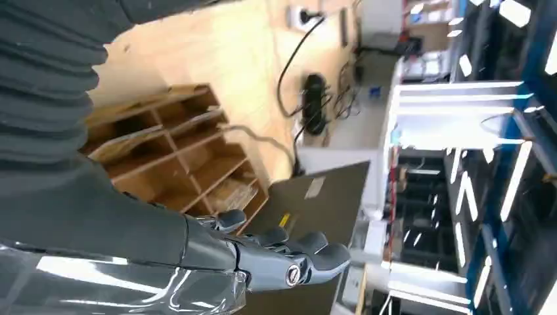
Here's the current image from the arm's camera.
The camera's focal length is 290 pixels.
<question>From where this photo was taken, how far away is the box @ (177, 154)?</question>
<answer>298mm</answer>
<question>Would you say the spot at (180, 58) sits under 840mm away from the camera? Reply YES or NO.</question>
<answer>YES</answer>
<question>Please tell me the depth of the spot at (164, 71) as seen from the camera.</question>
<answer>360mm</answer>
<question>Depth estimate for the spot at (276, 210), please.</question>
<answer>577mm</answer>
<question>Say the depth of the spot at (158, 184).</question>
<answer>319mm</answer>
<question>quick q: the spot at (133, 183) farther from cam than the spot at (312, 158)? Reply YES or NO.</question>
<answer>NO</answer>
